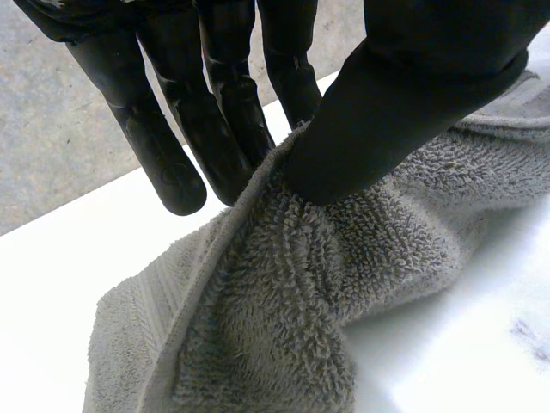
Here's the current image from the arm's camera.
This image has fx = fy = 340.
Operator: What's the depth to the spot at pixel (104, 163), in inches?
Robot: 25.7 inches
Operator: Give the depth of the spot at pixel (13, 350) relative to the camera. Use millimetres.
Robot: 286 millimetres
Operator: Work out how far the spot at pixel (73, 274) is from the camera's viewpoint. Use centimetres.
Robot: 36.9 centimetres
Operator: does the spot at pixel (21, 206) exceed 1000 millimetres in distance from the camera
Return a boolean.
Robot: false
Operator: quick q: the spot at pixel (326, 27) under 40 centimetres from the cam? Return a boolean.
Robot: false
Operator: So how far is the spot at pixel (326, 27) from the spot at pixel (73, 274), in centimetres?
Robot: 75.0 centimetres
